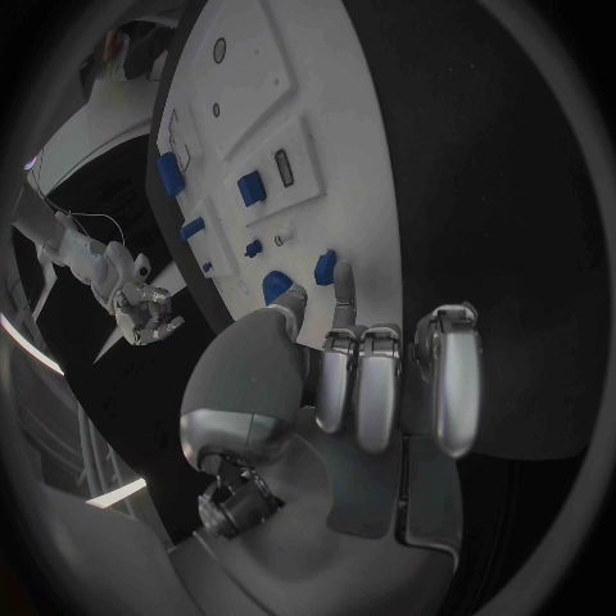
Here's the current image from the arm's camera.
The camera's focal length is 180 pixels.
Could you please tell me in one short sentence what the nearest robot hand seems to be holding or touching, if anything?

Its thumb and index finger are at or very near blue pieces on the white board, but no firm grip is clear.

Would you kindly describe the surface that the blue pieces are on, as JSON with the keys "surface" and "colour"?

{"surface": "board with raised panels and cut-outs", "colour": "white"}

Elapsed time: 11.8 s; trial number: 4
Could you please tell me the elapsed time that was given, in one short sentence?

The elapsed time given is 11.8 s.

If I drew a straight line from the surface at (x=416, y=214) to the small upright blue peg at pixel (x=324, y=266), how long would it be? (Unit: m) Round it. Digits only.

0.07

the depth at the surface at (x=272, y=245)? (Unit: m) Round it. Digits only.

0.19

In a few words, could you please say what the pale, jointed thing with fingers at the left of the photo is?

Another robotic arm and hand

